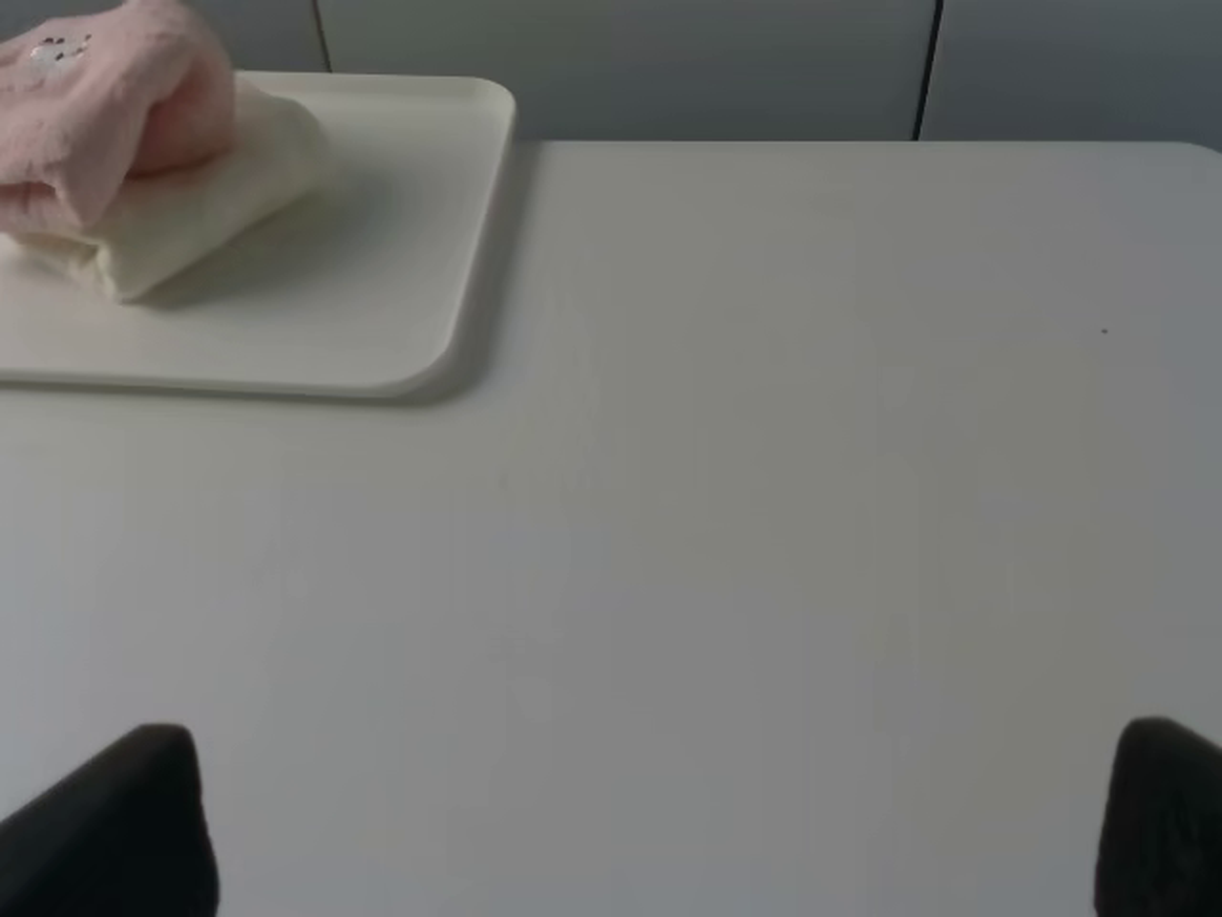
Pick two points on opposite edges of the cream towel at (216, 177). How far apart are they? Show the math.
True size ~ 14.5 cm
Opposite edges: (72, 276), (310, 114)
Size in the image = sqrt((310 - 72)**2 + (276 - 114)**2) = 288 px
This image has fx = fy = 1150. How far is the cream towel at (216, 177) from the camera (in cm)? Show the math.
Depth = focal length * true size / size in the image = 1150 * 14.5 / 288 = 57.9 cm
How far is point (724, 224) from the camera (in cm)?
59.2
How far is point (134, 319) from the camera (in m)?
0.562
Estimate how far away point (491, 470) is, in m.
0.485
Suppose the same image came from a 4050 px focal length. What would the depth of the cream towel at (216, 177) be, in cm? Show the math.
Depth = focal length * true size / size in the image = 4050 * 14.5 / 288 = 203.9 cm
